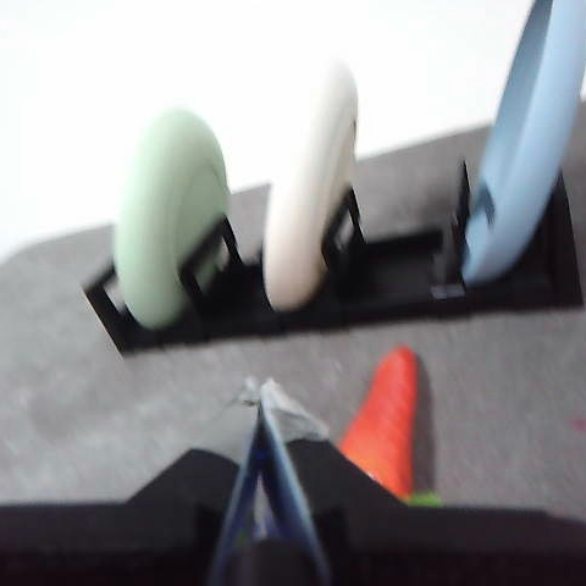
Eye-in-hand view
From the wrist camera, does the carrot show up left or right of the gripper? right
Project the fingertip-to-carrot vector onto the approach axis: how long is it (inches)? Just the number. 4.8
